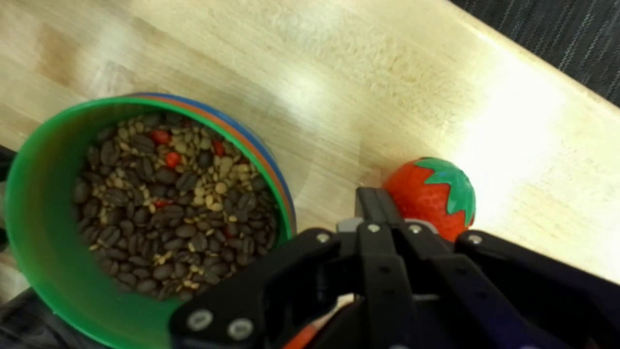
The camera's distance to the point at (441, 124) comes out to nineteen centimetres.
The point at (459, 157) appears at a camera distance of nineteen centimetres.
The point at (442, 270) has a depth from the camera of ten centimetres.
Depth-wise, of the point at (571, 59) and the point at (79, 182), the nearer is the point at (79, 182).
The camera is separated from the point at (105, 203) by eighteen centimetres.
